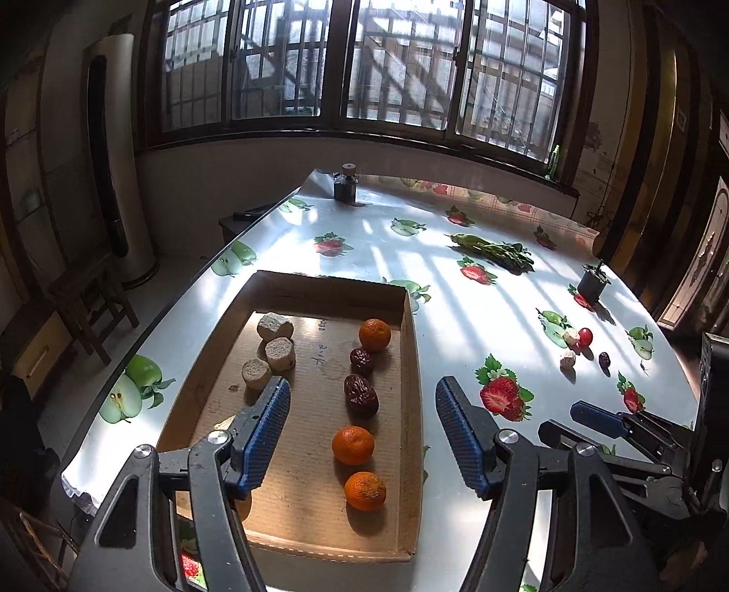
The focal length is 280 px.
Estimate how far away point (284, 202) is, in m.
0.583
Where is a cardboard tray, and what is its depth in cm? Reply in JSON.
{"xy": [300, 512], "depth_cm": 17.0}
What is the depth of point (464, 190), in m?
0.667
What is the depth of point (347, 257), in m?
0.461
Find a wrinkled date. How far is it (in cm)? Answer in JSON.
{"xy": [363, 403], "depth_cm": 23.2}
